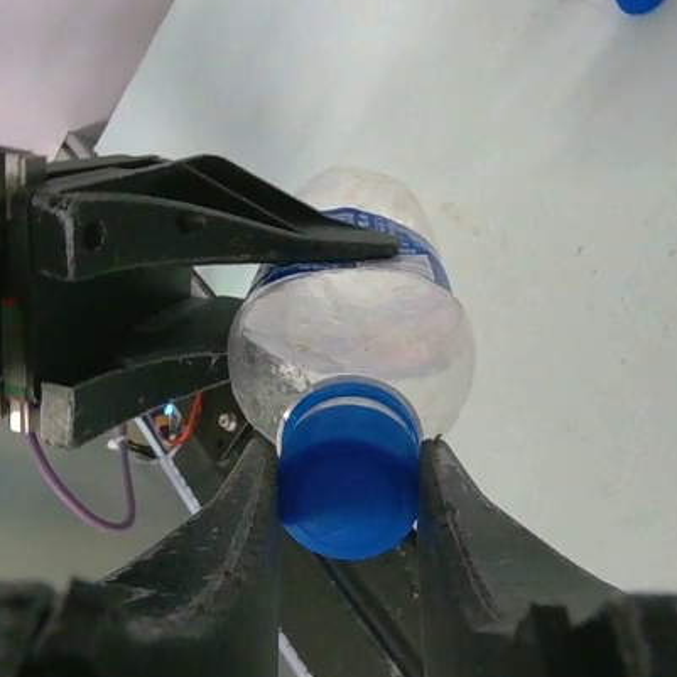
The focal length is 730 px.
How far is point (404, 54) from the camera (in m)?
0.502
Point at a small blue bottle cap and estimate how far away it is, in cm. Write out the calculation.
Pixel: (348, 470)
Edge pixels: (349, 382), (349, 559)
Size in pixels = 559 - 382 = 177 px
Real size ≈ 3.5 cm
Depth = focal length × real size / size in pixels = 730 × 3.5 / 177 = 14.4 cm
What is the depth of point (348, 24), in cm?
53.7
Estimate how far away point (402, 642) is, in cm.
44.3
